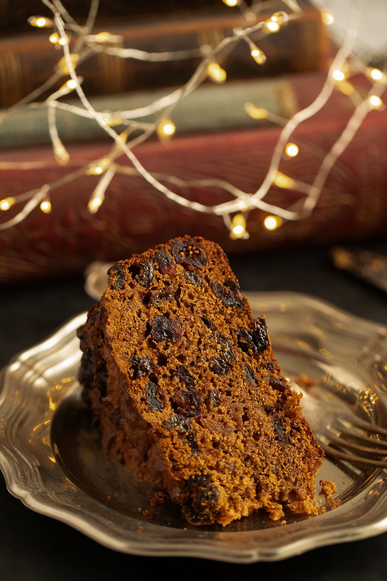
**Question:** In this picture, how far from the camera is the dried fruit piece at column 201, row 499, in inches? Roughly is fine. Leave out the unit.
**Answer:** 12

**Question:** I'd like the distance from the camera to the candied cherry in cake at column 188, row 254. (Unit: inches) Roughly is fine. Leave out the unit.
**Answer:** 14

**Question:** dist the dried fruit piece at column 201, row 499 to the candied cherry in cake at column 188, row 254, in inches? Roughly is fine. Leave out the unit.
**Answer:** 3

